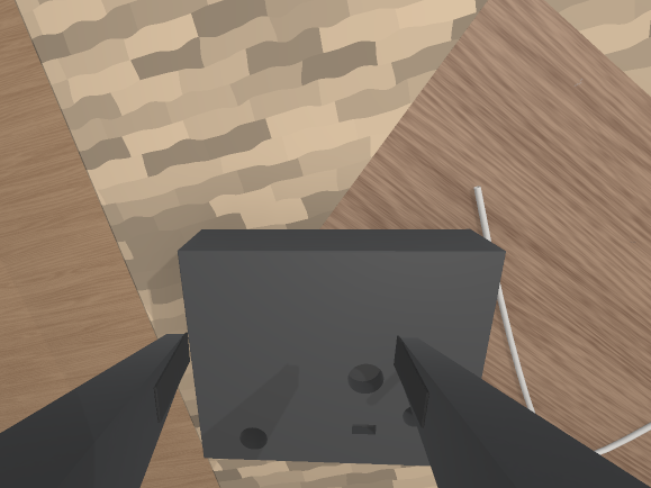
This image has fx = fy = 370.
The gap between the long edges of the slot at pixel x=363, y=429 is 0.7 cm.
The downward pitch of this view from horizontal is 73 deg.
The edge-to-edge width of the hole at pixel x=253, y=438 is 1.6 cm.
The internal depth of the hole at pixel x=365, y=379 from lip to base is 1.0 cm.
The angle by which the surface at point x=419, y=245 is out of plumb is 1 deg.
